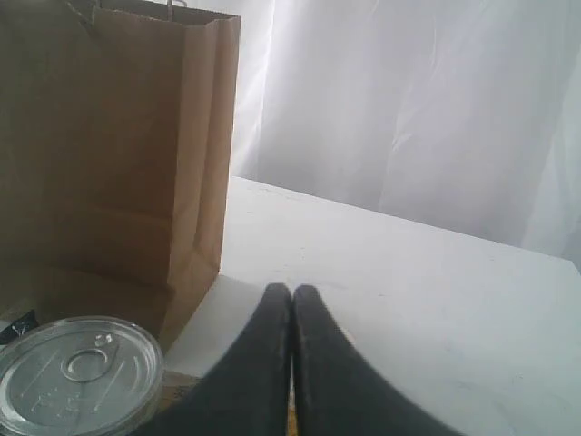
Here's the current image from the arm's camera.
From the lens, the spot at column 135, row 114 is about 315mm away.
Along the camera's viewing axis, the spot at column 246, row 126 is 843mm out.
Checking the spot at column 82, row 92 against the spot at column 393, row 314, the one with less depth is the spot at column 82, row 92.
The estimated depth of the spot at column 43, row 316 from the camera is 409mm.
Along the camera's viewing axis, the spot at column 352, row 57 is 738mm out.
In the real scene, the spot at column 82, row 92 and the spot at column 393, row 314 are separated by 377mm, point to point.
